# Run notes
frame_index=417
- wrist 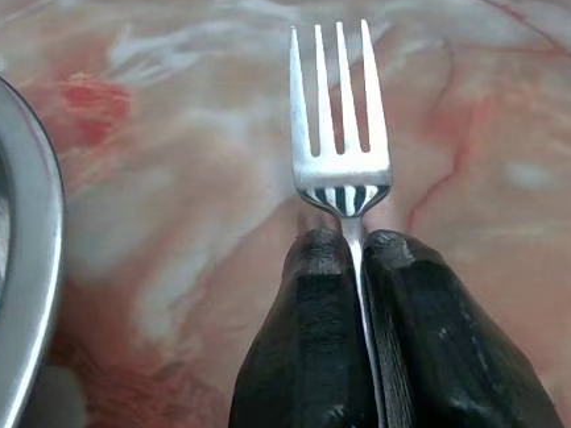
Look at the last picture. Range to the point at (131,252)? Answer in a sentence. It's about 14.0 cm away.
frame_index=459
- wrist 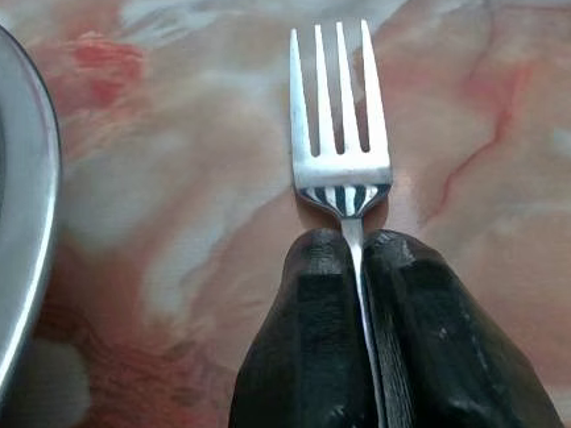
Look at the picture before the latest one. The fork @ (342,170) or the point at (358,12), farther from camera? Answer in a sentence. The point at (358,12) sits farther back.
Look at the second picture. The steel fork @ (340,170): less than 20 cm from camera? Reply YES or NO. YES
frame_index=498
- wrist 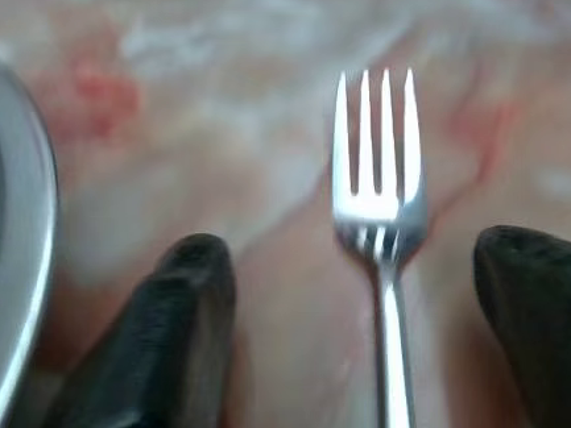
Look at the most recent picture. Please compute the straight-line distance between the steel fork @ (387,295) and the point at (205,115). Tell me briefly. About 8.5 cm, straight-line.
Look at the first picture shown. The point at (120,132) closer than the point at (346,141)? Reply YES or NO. NO
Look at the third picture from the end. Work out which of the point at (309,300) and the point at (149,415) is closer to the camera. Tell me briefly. The point at (309,300), by the look of it.
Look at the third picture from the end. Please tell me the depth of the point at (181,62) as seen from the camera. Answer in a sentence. The depth is 20.1 cm.
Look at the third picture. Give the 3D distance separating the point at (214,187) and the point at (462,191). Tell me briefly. Around 6.6 cm, point to point.
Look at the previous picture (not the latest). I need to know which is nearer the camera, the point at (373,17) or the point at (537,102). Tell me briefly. the point at (537,102)
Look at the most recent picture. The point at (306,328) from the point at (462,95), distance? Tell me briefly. Around 9.8 cm.
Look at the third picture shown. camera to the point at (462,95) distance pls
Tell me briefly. Estimated at 16.8 cm.
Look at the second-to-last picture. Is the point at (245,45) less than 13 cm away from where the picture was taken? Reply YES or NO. NO
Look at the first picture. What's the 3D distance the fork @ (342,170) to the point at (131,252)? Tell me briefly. Close to 5.8 cm.
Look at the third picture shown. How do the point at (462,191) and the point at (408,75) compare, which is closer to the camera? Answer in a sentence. The point at (462,191) is nearer.
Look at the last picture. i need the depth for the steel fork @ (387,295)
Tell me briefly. 11.7 cm from the camera.
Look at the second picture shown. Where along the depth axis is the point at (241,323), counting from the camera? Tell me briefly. 10.9 cm.
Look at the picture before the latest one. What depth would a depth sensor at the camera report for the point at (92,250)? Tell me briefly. Roughly 12.4 cm from the viewpoint.
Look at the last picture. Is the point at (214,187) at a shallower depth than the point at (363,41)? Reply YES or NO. YES
